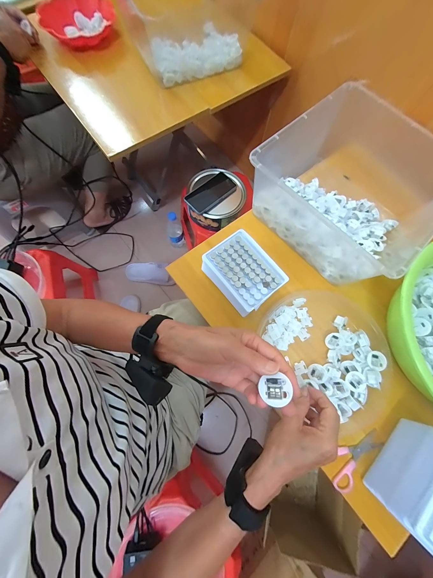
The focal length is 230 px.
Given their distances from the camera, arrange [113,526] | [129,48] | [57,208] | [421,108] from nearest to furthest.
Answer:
[113,526], [421,108], [129,48], [57,208]

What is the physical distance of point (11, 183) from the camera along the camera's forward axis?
23.80 inches

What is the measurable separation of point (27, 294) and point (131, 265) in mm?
716

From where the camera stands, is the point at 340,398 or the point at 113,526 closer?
the point at 113,526

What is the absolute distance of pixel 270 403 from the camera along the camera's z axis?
0.739ft

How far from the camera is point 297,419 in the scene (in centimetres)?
28.8

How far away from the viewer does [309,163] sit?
1.806 feet

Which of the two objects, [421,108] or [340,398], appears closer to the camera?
[340,398]

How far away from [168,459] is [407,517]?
34.4 cm

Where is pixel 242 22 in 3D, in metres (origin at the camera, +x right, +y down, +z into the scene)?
(0.076, -0.780, 0.663)

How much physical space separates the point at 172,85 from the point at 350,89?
44.4 centimetres

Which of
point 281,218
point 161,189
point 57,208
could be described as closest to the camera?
point 281,218

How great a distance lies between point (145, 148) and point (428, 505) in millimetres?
1191

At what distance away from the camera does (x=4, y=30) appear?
18.30 inches

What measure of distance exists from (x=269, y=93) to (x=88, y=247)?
0.91 m

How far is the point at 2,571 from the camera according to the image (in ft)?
0.39

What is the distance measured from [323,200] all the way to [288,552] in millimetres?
815

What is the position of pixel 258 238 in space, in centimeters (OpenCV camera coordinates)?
(9.9, -11.9, 53.4)

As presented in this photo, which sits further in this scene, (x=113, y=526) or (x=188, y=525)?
(x=188, y=525)

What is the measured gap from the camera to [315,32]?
0.59 meters

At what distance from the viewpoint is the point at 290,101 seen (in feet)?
2.59

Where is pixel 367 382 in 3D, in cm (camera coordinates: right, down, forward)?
(25.5, 15.7, 38.2)

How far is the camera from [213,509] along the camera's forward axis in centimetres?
27.7
